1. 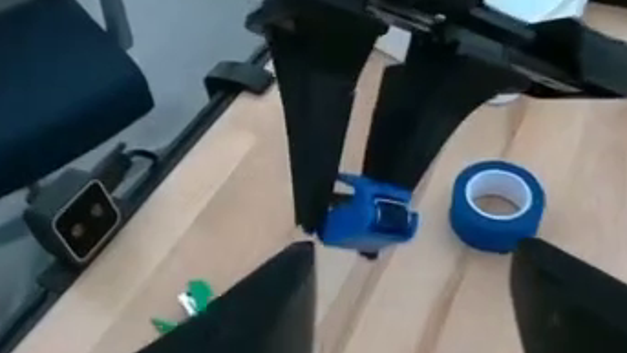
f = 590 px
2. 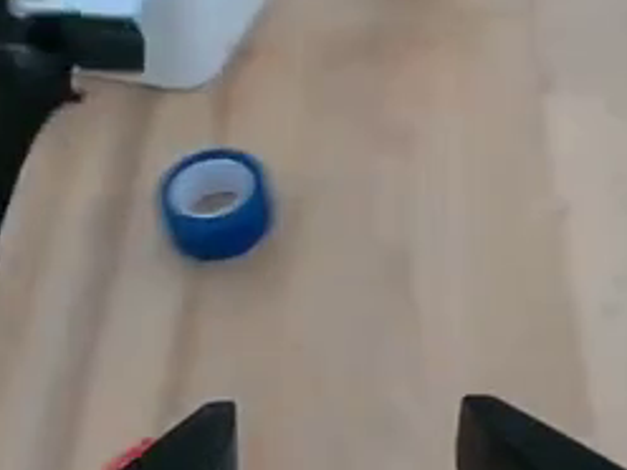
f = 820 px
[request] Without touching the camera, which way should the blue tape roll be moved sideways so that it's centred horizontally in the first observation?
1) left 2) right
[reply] 1
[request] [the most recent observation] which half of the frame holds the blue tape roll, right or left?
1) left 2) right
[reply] 1
